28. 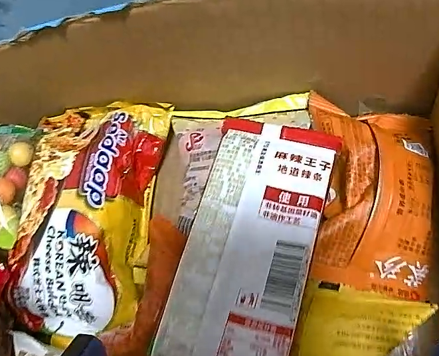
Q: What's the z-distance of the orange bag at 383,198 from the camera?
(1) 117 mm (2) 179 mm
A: 2
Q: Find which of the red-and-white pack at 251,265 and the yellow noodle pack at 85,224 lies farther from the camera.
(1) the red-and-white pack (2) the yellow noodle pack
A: 2
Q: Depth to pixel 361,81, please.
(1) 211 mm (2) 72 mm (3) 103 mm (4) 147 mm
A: 1
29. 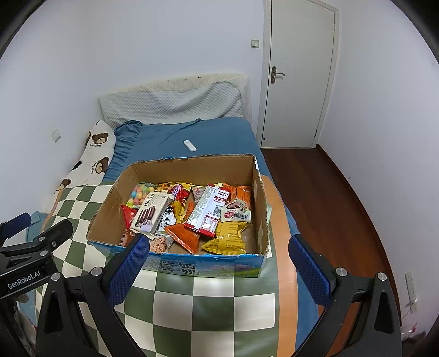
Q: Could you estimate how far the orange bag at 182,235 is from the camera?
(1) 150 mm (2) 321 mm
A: 2
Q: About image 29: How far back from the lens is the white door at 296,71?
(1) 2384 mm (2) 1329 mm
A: 2
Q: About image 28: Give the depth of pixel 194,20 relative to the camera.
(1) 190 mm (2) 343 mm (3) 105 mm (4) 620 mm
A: 1
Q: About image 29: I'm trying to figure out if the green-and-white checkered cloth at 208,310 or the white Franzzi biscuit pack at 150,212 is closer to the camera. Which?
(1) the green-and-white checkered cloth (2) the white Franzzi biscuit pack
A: 1
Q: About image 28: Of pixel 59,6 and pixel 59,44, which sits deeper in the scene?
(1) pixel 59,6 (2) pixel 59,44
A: 1
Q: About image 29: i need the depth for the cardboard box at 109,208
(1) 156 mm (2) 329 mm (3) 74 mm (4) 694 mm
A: 2
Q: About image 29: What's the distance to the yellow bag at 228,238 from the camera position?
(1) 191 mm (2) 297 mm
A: 2
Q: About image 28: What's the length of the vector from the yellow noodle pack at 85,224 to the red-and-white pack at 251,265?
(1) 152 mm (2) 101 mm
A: 2
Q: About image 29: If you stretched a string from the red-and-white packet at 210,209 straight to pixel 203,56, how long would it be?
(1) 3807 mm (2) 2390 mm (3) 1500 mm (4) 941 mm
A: 3
